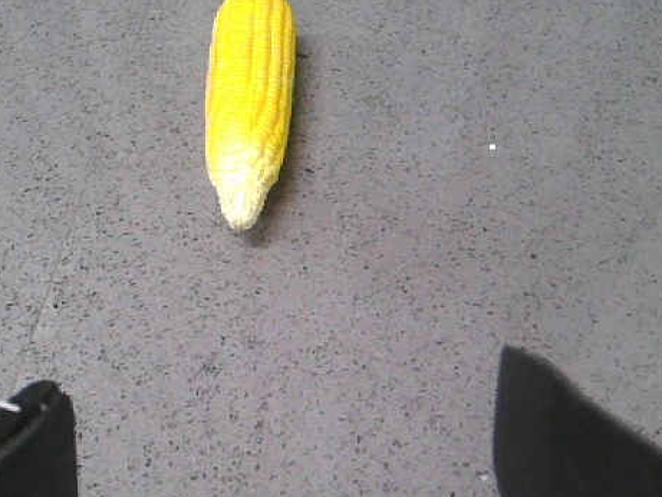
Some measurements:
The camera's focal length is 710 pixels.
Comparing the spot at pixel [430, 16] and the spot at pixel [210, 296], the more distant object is the spot at pixel [430, 16].
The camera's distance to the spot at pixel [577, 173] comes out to 0.40 m.
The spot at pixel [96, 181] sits 0.38 m from the camera.
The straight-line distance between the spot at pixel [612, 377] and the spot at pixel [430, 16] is 0.28 m.
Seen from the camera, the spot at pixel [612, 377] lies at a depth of 0.32 m.
